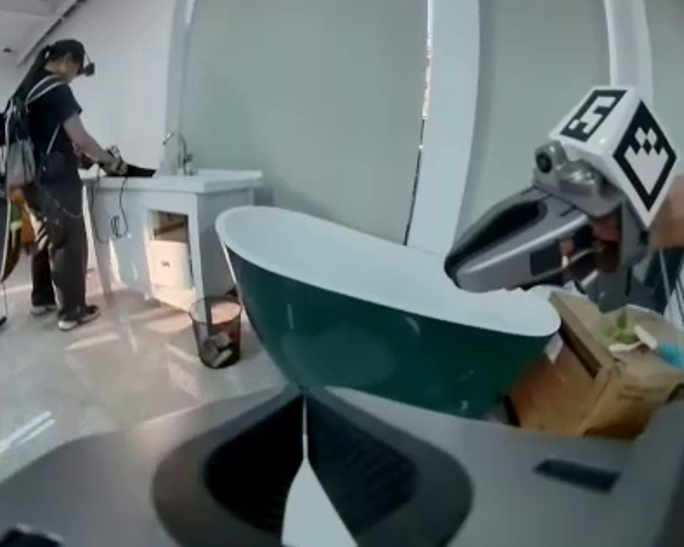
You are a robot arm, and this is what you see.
The camera sees pixel [103, 343] at a depth of 0.980 m.
The camera sees pixel [549, 241] at a depth of 0.158 m.
The camera sees pixel [234, 213] at a depth of 0.958 m.
